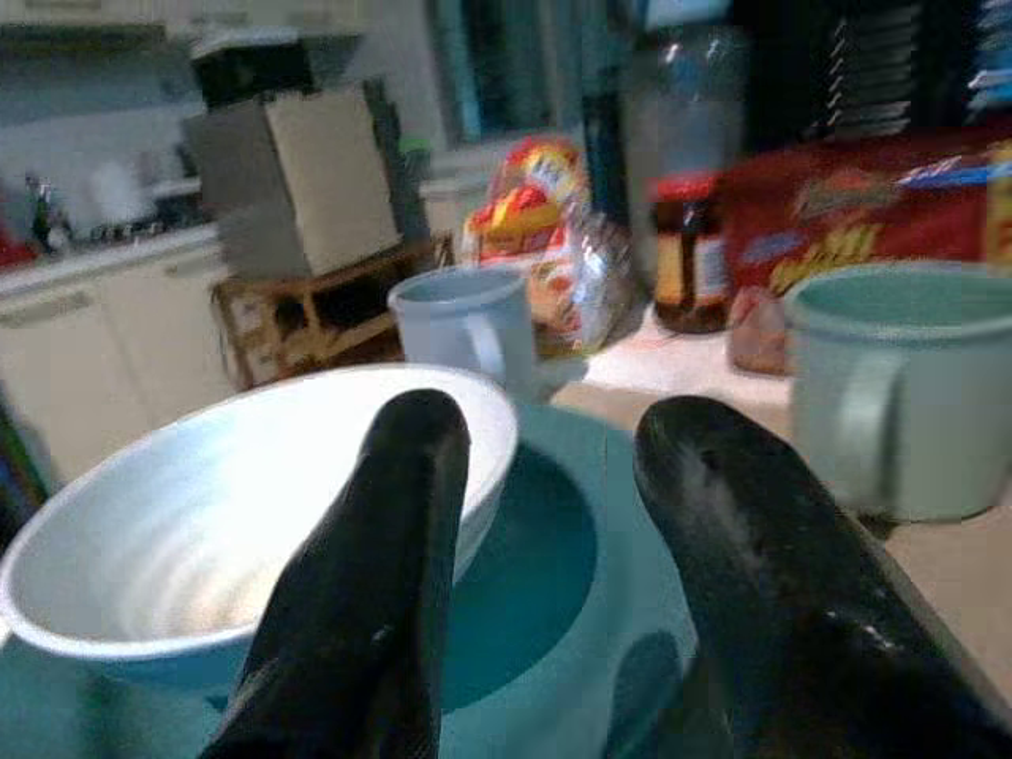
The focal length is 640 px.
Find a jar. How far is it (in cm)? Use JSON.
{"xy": [690, 293], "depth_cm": 42.1}
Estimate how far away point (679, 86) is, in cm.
43.0
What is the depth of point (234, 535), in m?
0.24
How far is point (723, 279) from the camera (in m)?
0.41
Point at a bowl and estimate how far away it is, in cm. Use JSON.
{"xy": [143, 576], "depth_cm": 21.4}
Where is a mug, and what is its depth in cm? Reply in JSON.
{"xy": [902, 347], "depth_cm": 20.4}
